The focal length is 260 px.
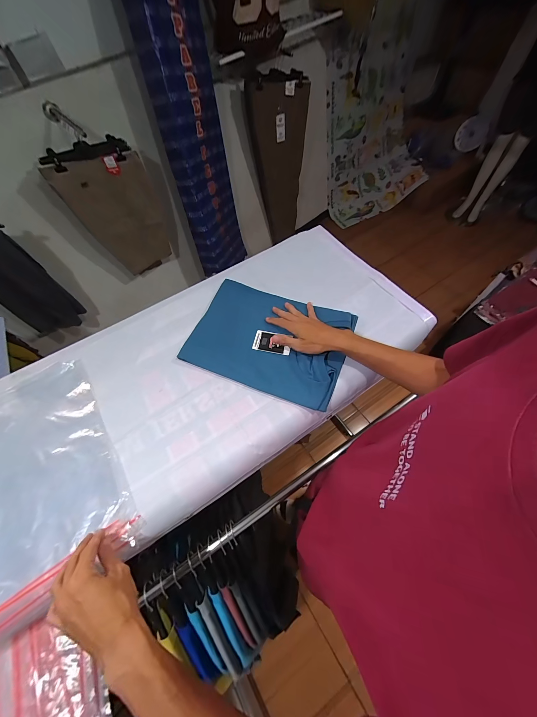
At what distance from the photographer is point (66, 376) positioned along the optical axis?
22.37 inches

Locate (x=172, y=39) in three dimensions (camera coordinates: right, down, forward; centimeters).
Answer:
(-37.2, -123.0, 99.1)

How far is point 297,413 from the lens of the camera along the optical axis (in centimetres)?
50.6

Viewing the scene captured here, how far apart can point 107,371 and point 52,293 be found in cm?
89.9

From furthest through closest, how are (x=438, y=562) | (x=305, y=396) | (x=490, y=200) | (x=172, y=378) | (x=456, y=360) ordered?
(x=490, y=200)
(x=172, y=378)
(x=305, y=396)
(x=456, y=360)
(x=438, y=562)

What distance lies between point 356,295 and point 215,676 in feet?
3.038

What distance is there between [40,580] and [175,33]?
5.659 ft

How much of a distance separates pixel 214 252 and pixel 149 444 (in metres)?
1.256

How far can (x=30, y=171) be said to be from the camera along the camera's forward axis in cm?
110.2

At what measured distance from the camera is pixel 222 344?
1.934 ft

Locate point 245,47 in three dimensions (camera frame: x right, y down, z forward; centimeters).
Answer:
(-10.5, -142.1, 117.5)

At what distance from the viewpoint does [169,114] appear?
104.7 centimetres

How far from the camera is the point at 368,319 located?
60.8 cm

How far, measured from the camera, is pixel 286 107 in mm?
1414

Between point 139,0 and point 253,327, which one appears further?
point 139,0

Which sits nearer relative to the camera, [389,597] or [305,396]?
[389,597]

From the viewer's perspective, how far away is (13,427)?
1.720 ft

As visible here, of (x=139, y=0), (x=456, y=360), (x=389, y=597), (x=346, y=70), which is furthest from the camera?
(x=346, y=70)

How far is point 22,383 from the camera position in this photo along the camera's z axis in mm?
566

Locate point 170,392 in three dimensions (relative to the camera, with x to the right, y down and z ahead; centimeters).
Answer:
(-21.1, 7.3, 55.5)

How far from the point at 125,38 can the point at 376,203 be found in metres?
1.906

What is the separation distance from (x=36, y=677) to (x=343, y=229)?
103.72 inches

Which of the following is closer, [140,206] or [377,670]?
[377,670]
